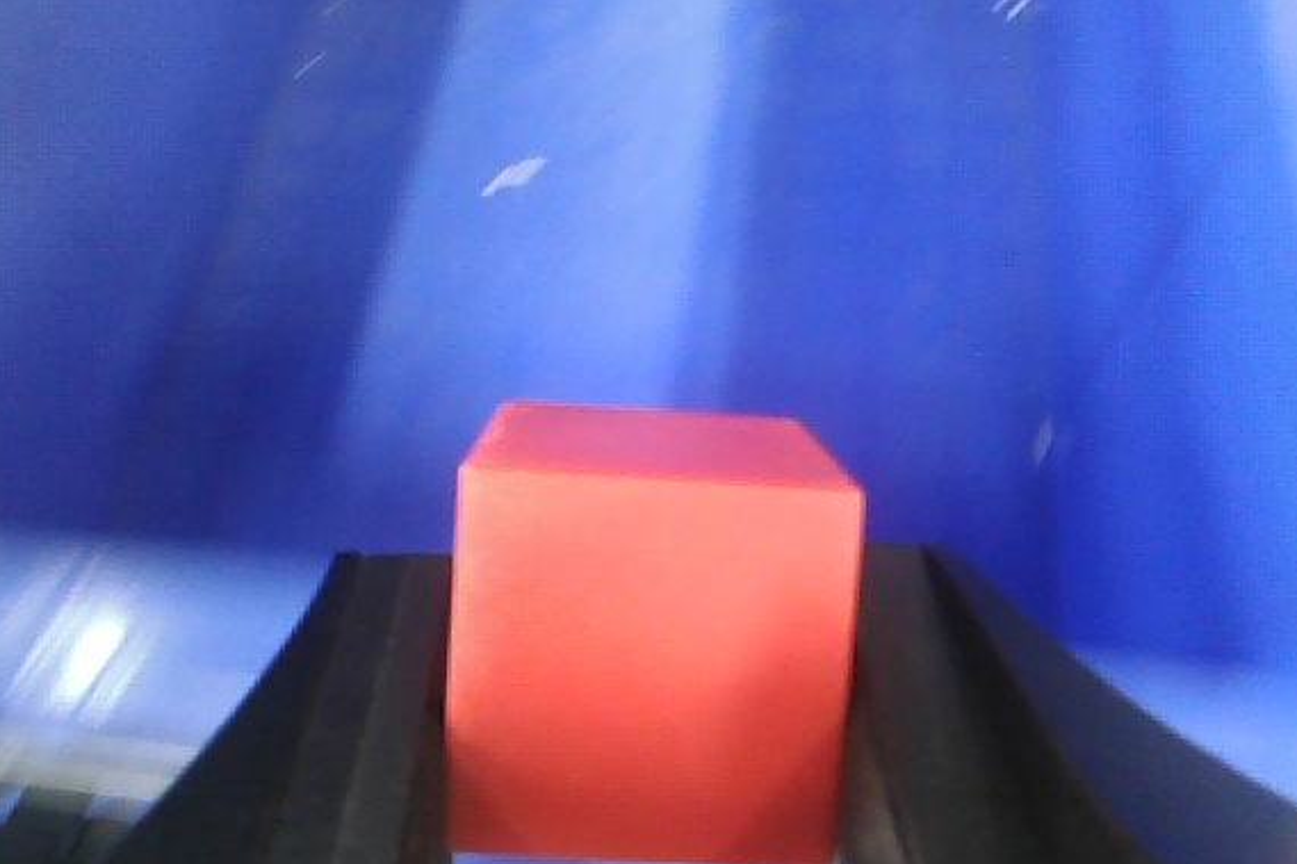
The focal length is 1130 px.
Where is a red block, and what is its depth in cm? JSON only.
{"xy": [662, 564], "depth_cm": 9.4}
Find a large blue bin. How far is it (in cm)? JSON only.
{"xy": [935, 137], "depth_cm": 44.6}
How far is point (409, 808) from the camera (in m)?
0.084
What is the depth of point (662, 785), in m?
0.098
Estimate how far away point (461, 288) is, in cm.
42.2
